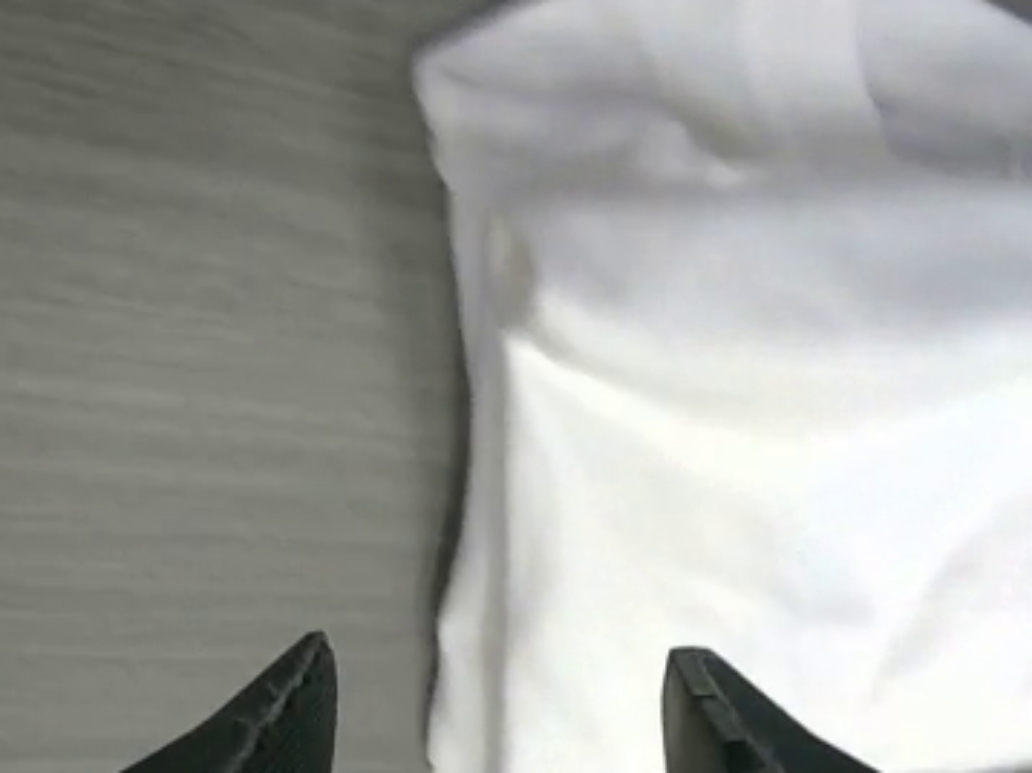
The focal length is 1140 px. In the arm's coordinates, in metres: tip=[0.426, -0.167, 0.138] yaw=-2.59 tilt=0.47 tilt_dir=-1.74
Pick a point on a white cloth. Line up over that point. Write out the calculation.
White cloth: pixel (892, 312)
Spot straight below the gripper: (333, 332)
Gap right in the picture ~ 0.102 m
Gap up in the picture ~ 0.013 m
Picture right, in the arm's axes = (cos(yaw), sin(yaw)) = (cos(-2.59), sin(-2.59)) = (-0.852, -0.524)
Picture up, in the arm's axes = (-sin(yaw), cos(yaw)) = (0.524, -0.852)
Move = gap right * picture right + gap up * picture up = 0.102 * (-0.852, -0.524) + 0.013 * (0.524, -0.852) = (-0.080, -0.065) m
Target = tip + move = (0.426, -0.167) + (-0.080, -0.065) = (0.346, -0.232) m
Distance to move = sqrt((-0.080)**2 + (-0.065)**2) = 0.103 m
Already lined up (within 0.02 m)? 0.103 >= 0.02, so no
